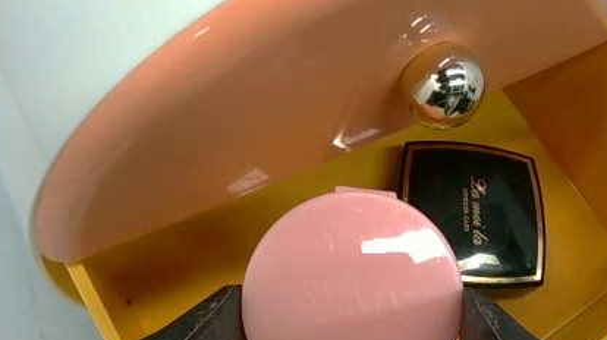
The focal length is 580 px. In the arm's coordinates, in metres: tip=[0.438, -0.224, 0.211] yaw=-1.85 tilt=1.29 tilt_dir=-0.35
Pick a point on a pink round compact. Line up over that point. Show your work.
Pink round compact: at (351, 287)
Going straight down, the gripper lands at: (353, 303)
Error right in the picture ≈ -0.003 m
Error up in the picture ≈ 0.000 m
Picture right, in the arm's axes = (cos(yaw), sin(yaw)) = (cos(-1.85), sin(-1.85)) = (-0.276, -0.961)
Picture up, in the arm's axes = (-sin(yaw), cos(yaw)) = (0.961, -0.276)
Move = error right × picture right + error up × picture up = -0.003 × (-0.276, -0.961) + 0.000 × (0.961, -0.276) = (0.001, 0.003) m
Target = tip + move = (0.438, -0.224) + (0.001, 0.003) = (0.439, -0.221) m
Length of the move = √(0.001² + 0.003²) = 0.003 m
Lined up already (within 0.02 m)? 0.003 < 0.02, so yes
